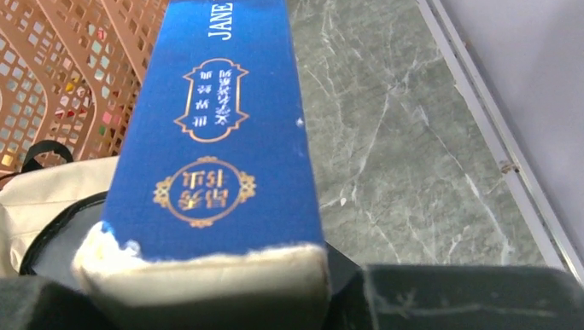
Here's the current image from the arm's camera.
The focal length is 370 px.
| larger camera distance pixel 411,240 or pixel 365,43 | pixel 365,43 |
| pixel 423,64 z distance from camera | 0.54 metres |
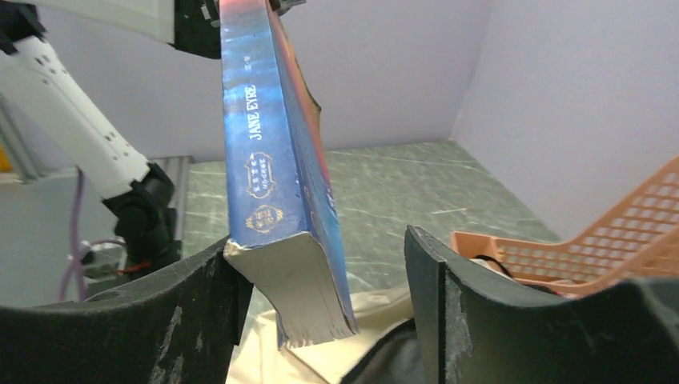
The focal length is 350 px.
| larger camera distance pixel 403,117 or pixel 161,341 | pixel 403,117 |
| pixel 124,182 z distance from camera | 0.46 metres |
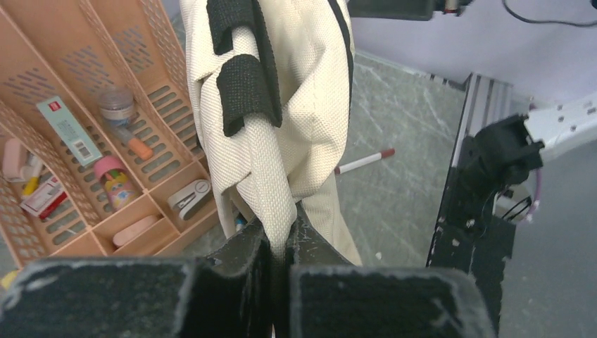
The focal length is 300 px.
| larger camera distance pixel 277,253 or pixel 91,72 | pixel 91,72 |
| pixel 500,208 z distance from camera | 0.53 metres |
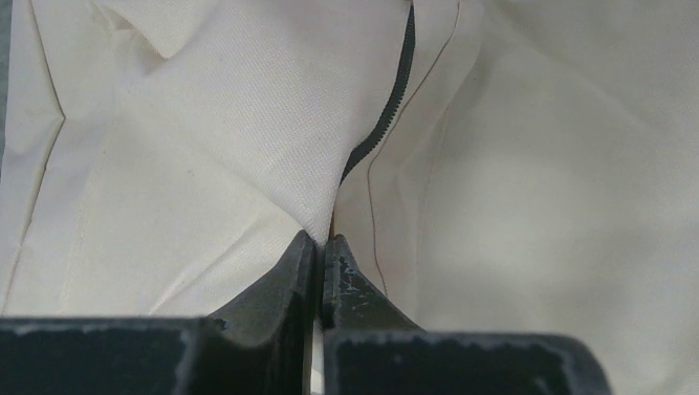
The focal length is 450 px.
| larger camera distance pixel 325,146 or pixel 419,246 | pixel 419,246 |
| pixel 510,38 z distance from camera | 0.20 metres |
